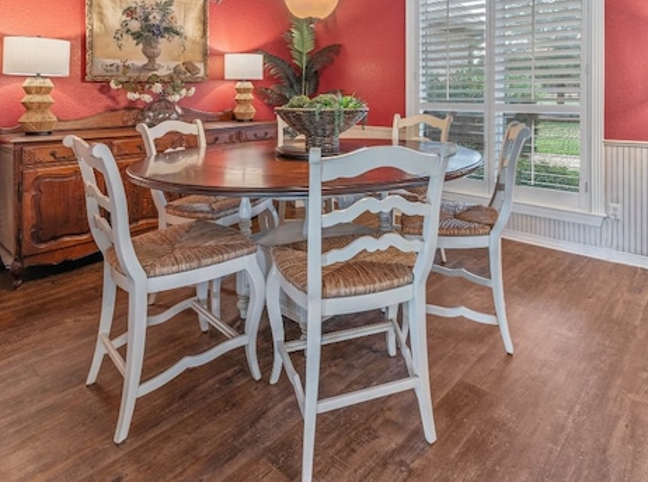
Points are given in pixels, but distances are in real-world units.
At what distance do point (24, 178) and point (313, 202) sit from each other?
249cm

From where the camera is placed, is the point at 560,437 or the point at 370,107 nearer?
the point at 560,437

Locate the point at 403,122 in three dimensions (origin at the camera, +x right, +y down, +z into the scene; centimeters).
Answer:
(54, -80, 336)

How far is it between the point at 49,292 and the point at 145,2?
2.38 m

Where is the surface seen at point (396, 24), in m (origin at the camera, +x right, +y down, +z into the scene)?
(0.66, -1.96, 4.48)

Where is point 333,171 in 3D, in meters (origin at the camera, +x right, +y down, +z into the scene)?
(0.03, -0.19, 1.38)

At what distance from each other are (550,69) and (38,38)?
3349 mm

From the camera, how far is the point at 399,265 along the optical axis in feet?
5.62

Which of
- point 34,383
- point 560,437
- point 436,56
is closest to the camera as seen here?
point 560,437

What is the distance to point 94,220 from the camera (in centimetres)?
193

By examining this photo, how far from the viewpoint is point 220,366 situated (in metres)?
2.23

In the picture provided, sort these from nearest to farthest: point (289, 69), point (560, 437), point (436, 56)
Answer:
1. point (560, 437)
2. point (436, 56)
3. point (289, 69)

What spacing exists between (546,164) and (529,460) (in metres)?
2.63

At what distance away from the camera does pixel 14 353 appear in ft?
7.96

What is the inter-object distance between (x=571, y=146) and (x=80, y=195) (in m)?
3.34

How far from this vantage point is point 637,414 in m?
1.71

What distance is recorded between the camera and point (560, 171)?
3532 millimetres

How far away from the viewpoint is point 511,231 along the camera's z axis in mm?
3950

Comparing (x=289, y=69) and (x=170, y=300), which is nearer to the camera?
(x=170, y=300)

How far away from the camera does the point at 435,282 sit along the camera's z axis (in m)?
3.10

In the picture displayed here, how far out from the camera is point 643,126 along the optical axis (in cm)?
310

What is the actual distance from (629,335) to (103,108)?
12.7 ft

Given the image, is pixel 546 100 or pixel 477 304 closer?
pixel 477 304
